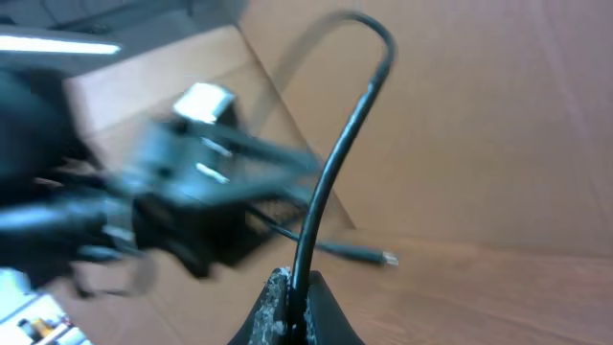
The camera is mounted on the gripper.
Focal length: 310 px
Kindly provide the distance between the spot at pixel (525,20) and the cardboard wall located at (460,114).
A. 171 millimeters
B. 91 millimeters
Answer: A.
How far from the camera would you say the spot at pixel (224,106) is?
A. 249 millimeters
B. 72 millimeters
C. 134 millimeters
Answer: A.
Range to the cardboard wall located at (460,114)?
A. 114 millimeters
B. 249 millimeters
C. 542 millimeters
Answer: C.
